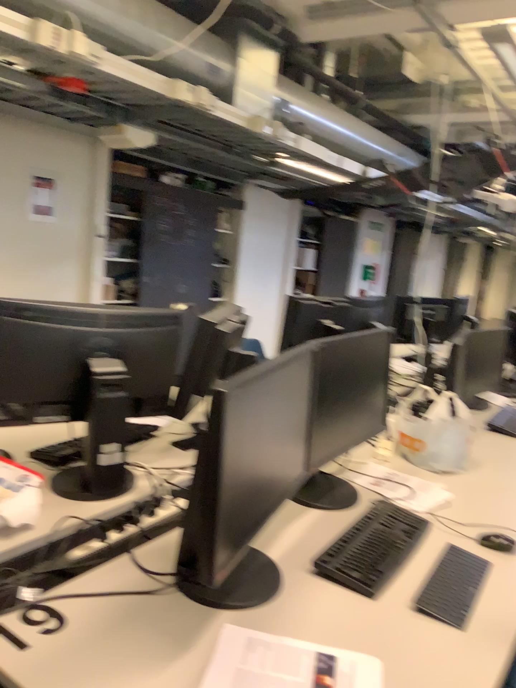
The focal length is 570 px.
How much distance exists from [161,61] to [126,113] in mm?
457

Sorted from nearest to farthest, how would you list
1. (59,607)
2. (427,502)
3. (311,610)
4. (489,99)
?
(59,607) < (311,610) < (427,502) < (489,99)

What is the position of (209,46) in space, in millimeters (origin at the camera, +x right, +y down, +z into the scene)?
(-277, -1659, 3199)

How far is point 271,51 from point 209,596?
3387 millimetres

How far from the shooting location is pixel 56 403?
1.62 m

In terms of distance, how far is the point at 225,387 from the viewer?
3.31 feet

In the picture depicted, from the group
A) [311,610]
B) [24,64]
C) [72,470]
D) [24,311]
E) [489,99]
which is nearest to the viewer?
[311,610]

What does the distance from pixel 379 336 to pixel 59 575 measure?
116 centimetres

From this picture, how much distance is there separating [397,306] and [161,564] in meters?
3.00

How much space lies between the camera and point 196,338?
187cm

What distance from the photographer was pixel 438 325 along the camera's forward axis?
428cm

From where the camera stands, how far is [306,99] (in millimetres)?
4035

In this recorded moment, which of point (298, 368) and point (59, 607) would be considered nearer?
point (59, 607)

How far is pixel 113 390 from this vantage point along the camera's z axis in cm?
161

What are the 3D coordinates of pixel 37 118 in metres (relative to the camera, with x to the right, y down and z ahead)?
(-1.65, -1.67, 4.26)

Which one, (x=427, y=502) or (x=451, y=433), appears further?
(x=451, y=433)

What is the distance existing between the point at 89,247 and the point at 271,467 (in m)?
4.10

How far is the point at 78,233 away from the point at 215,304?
10.4 feet

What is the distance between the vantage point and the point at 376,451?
2.21 metres

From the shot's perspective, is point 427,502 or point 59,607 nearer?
point 59,607

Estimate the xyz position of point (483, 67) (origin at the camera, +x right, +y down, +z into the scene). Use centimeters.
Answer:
(148, -181, 377)

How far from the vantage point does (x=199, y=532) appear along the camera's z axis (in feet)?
3.46

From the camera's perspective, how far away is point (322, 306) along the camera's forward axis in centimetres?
301
